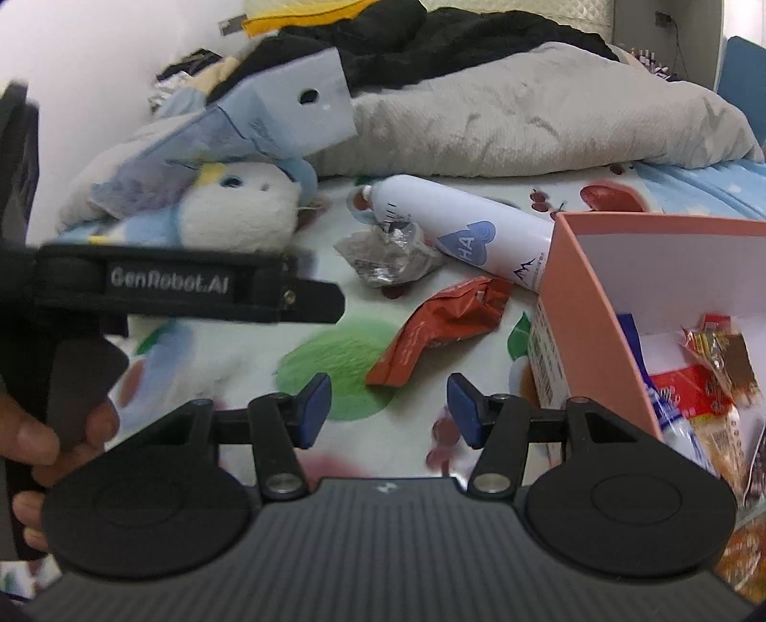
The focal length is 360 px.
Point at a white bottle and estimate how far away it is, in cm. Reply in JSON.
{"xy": [459, 224], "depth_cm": 28.8}
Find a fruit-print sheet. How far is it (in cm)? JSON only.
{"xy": [331, 363], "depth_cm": 26.2}
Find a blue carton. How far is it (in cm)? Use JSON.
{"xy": [287, 119], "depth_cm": 29.4}
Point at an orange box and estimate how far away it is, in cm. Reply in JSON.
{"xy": [581, 306], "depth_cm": 14.6}
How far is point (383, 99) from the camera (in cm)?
38.3
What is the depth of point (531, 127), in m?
0.390
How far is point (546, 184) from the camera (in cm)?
39.5
